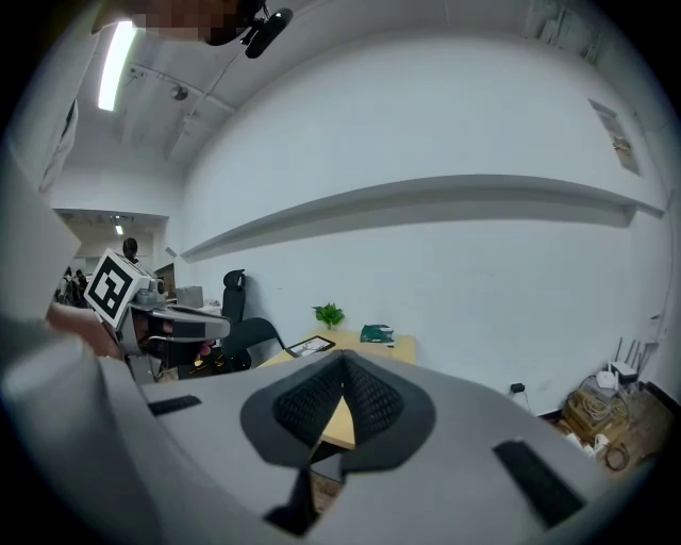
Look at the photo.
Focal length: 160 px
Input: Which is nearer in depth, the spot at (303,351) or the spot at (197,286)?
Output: the spot at (303,351)
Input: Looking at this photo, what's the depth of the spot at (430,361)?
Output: 0.763 m
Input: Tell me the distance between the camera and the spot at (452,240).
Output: 0.710 m
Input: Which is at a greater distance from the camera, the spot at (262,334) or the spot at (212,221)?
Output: the spot at (212,221)
